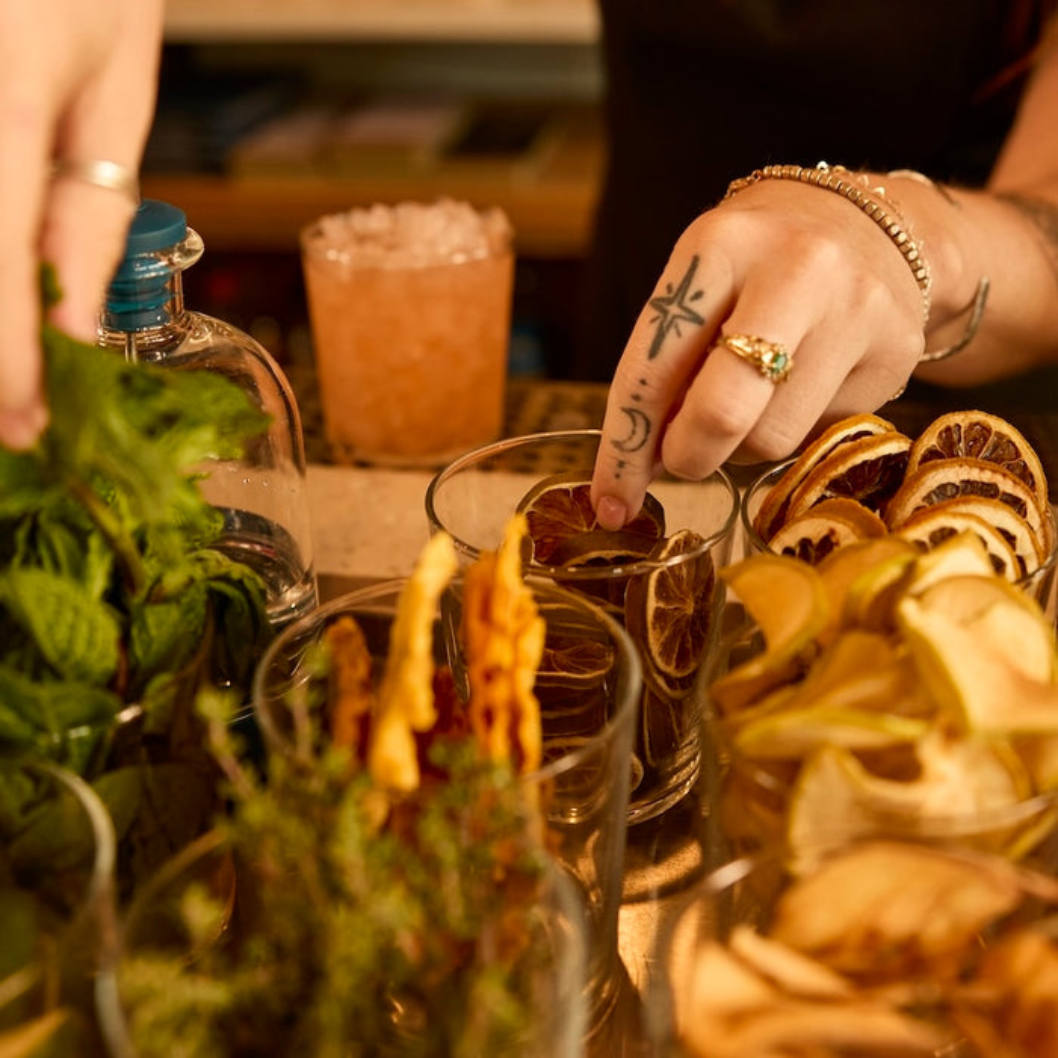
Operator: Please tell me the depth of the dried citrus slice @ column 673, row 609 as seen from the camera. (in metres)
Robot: About 0.517 metres.
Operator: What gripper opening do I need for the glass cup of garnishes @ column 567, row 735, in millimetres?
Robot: About 90 millimetres.
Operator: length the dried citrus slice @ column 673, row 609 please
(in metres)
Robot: About 0.043 metres.
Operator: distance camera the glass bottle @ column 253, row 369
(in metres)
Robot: About 0.608 metres.
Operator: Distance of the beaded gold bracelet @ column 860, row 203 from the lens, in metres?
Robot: About 0.634 metres.
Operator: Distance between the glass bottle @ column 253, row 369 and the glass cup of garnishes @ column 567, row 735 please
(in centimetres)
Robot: About 17.4 centimetres.
